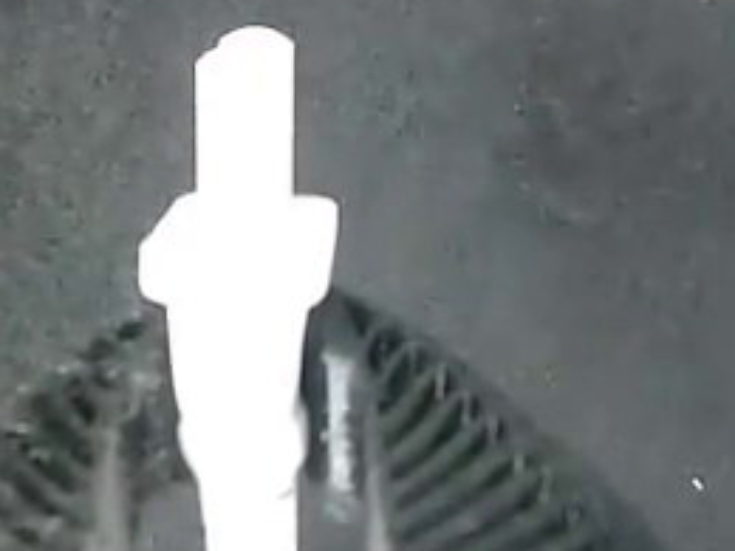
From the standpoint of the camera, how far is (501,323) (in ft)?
0.732

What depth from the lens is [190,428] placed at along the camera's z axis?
4.81 inches

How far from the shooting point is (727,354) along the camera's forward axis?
0.232 metres

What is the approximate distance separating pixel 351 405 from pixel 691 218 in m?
0.123

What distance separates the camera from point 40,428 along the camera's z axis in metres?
0.107

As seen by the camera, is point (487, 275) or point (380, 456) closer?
point (380, 456)

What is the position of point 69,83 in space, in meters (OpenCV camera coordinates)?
(-0.047, -0.030, 0.200)

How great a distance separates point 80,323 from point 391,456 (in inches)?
4.48

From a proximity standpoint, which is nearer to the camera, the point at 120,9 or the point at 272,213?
the point at 272,213

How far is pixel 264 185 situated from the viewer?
0.400 ft

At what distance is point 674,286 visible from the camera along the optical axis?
227 mm

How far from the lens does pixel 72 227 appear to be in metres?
0.205

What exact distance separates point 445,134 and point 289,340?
0.098m

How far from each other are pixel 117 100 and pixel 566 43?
75mm

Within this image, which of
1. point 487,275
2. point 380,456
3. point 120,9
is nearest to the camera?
point 380,456

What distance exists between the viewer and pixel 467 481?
4.05 inches

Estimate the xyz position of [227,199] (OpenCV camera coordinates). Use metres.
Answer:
(-0.013, -0.007, 0.121)

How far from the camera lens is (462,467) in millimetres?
104

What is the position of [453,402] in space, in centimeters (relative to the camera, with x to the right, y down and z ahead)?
(0.7, 1.1, 11.2)

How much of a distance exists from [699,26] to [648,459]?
7.7cm

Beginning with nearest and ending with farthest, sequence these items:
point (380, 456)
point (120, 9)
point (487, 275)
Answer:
point (380, 456) → point (120, 9) → point (487, 275)

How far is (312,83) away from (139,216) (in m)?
0.035
